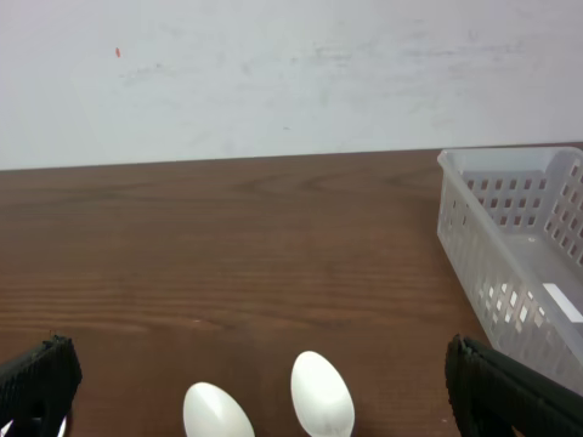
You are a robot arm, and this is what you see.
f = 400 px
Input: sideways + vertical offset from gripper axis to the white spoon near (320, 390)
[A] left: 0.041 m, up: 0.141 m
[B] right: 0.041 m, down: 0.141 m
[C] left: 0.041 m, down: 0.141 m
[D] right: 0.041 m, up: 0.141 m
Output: [B] right: 0.041 m, down: 0.141 m
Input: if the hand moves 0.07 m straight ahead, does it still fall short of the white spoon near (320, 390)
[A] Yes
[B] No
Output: [A] Yes
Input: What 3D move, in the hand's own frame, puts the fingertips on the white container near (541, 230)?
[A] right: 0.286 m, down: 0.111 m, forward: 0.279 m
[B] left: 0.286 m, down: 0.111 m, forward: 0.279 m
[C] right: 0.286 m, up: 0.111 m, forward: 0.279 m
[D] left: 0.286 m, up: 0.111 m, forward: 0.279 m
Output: [A] right: 0.286 m, down: 0.111 m, forward: 0.279 m
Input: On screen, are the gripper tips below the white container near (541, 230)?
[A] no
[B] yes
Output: [B] yes
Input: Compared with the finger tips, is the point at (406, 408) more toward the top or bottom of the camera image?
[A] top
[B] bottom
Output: [B] bottom
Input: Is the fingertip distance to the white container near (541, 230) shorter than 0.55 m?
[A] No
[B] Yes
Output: [B] Yes
